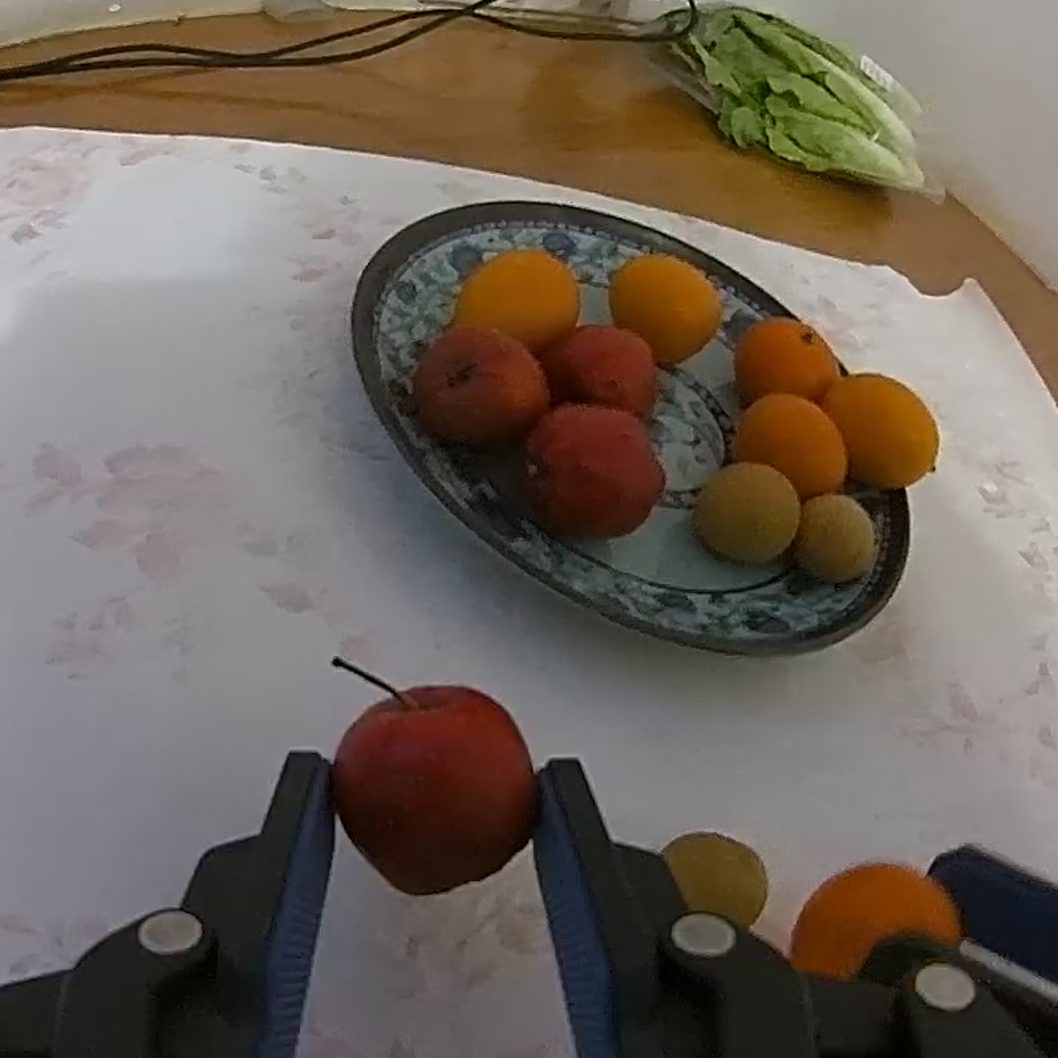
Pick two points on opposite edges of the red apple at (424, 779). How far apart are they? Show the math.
Actual size ≈ 2.9 cm
Opposite edges: (330, 776), (535, 784)
Apparent size = √((535 - 330)² + (784 - 776)²) = 205 px
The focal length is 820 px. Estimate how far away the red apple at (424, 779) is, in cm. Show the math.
Depth = focal length · actual size / apparent size = 820 · 2.9 / 205 = 11.6 cm
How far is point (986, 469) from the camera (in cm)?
27.8
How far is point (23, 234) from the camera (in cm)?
22.6
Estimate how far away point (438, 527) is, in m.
0.195
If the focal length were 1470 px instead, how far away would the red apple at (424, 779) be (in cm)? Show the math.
Depth = focal length · actual size / apparent size = 1470 · 2.9 / 205 = 20.8 cm
